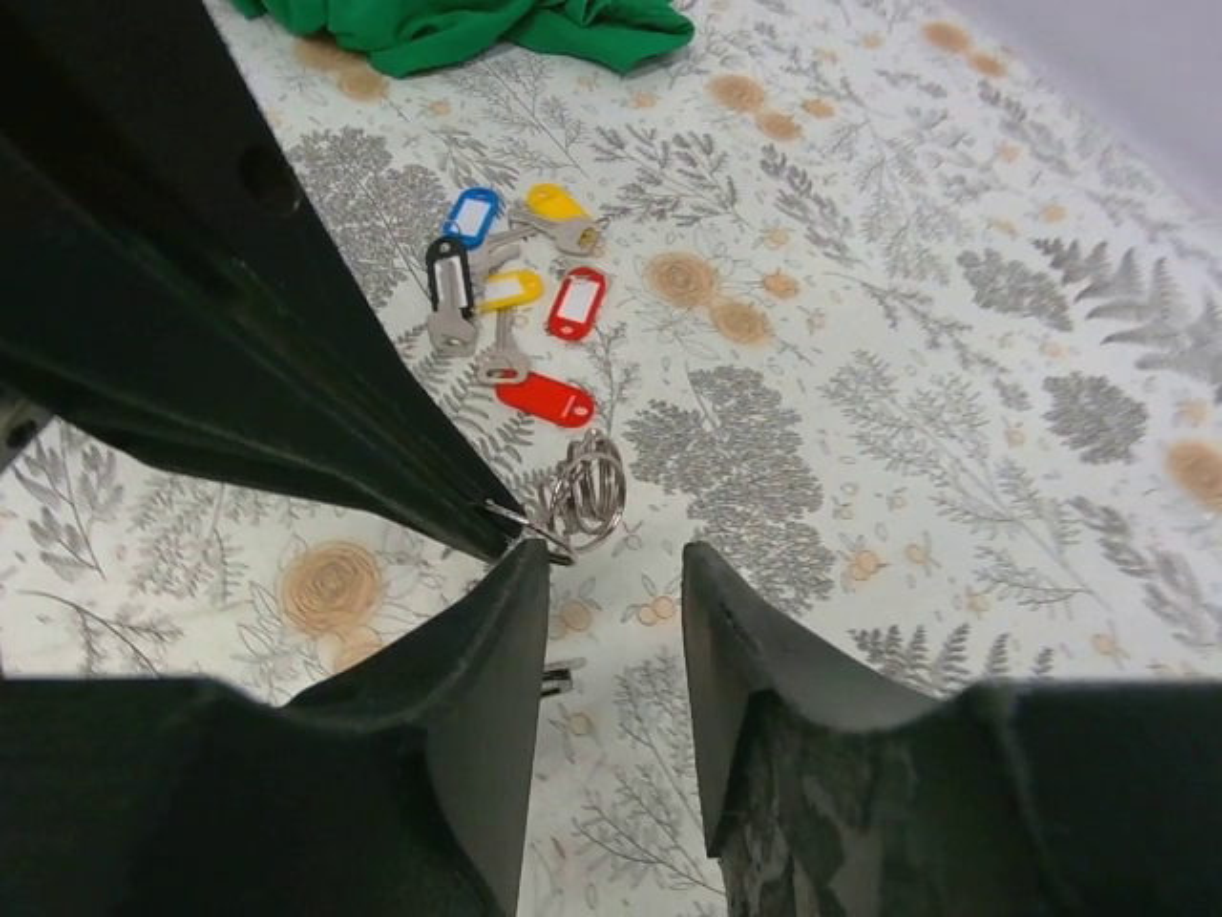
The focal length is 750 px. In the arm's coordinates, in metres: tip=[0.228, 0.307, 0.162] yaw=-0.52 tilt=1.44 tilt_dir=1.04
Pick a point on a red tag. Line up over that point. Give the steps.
Red tag: pixel (541, 396)
Spot straight below the gripper: (572, 735)
Gap right in the picture ≈ -0.020 m
Gap up in the picture ≈ 0.152 m
Picture right, in the arm's axes = (cos(yaw), sin(yaw)) = (cos(-0.52), sin(-0.52)) = (0.868, -0.497)
Picture up, in the arm's axes = (-sin(yaw), cos(yaw)) = (0.497, 0.868)
Move = gap right · picture right + gap up · picture up = -0.020 · (0.868, -0.497) + 0.152 · (0.497, 0.868) = (0.058, 0.142) m
New position = tip + move = (0.228, 0.307) + (0.058, 0.142) = (0.286, 0.449) m
Length of the move = √(0.058² + 0.142²) = 0.153 m
Lined up to begin with (within 0.02 m)? 0.153 ≥ 0.02, so no
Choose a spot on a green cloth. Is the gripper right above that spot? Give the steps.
Green cloth: pixel (409, 37)
Spot straight below the gripper: (572, 735)
Gap right in the picture ≈ -0.116 m
Gap up in the picture ≈ 0.400 m
Picture right, in the arm's axes = (cos(yaw), sin(yaw)) = (cos(-0.52), sin(-0.52)) = (0.868, -0.497)
Picture up, in the arm's axes = (-sin(yaw), cos(yaw)) = (0.497, 0.868)
Move = gap right · picture right + gap up · picture up = -0.116 · (0.868, -0.497) + 0.400 · (0.497, 0.868) = (0.098, 0.405) m
New position = tip + move = (0.228, 0.307) + (0.098, 0.405) = (0.326, 0.712) m
Length of the move = √(0.098² + 0.405²) = 0.417 m
Lined up (within 0.02 m)? 0.417 ≥ 0.02, so no
